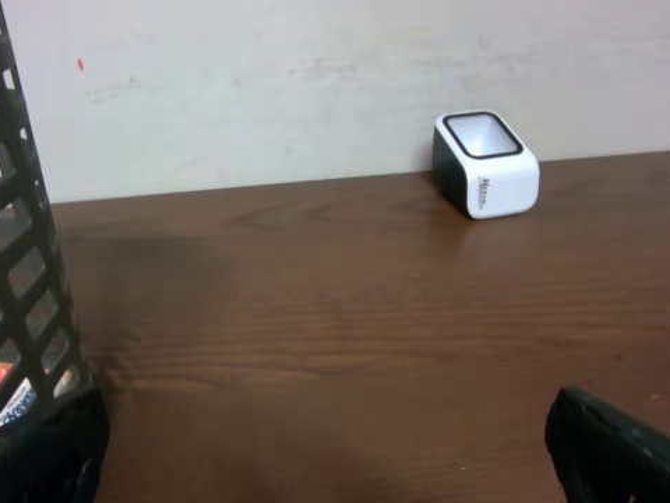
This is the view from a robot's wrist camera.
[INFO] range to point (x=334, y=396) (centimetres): 30.3
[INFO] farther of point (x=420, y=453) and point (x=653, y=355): point (x=653, y=355)
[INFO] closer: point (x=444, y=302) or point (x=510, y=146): point (x=444, y=302)
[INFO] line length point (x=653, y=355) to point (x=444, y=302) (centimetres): 15.0
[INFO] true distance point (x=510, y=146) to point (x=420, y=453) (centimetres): 35.6
